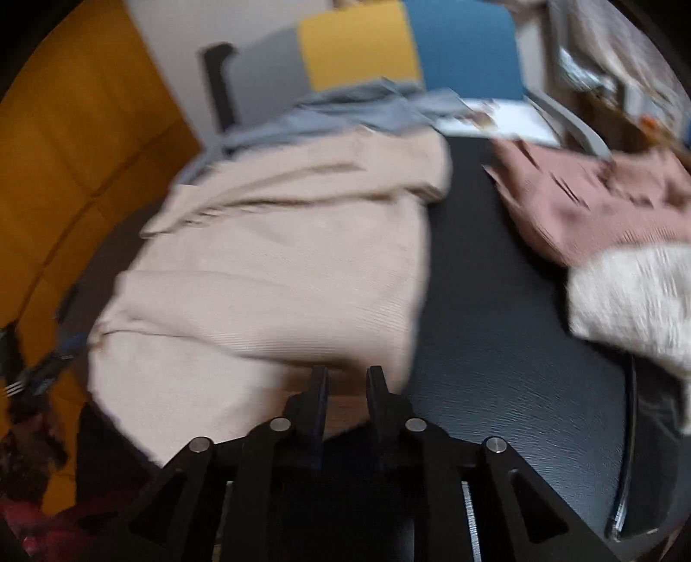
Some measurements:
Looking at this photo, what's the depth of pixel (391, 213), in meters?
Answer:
Around 0.231 meters
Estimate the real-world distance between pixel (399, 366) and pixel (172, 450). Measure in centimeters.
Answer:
Around 19.2 centimeters
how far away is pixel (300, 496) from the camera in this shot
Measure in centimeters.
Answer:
Around 13.2 centimeters
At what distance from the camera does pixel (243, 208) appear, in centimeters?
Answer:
Around 30.8 centimeters
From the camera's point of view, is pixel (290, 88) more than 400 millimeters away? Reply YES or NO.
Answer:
YES
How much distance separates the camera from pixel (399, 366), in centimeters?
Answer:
Around 16.1 centimeters
